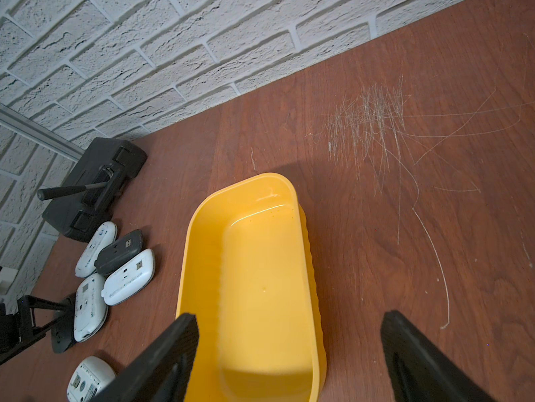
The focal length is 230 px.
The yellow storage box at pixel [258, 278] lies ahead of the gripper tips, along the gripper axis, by 16.5 cm.
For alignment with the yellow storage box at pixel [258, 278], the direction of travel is left.
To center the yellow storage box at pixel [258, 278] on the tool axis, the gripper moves 4.5 cm to the left and 14.0 cm down.
